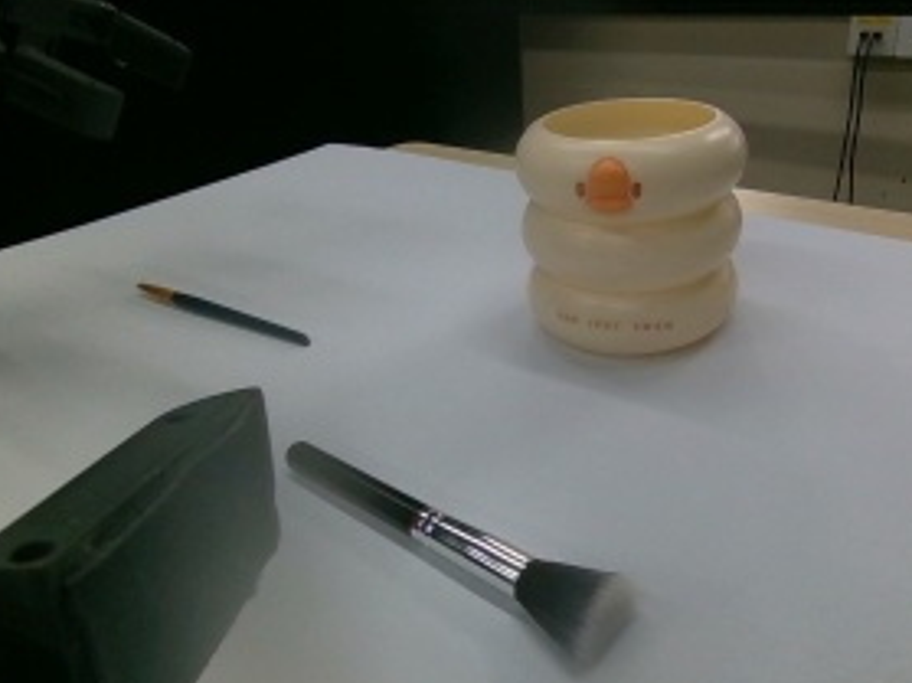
In this image, is the cup narrower than 9 inches? Yes.
Distance of the thick brush from the lens? No need to be exact. 9 inches.
How far from the camera would you say the cup is? No need to be exact. 11 inches.
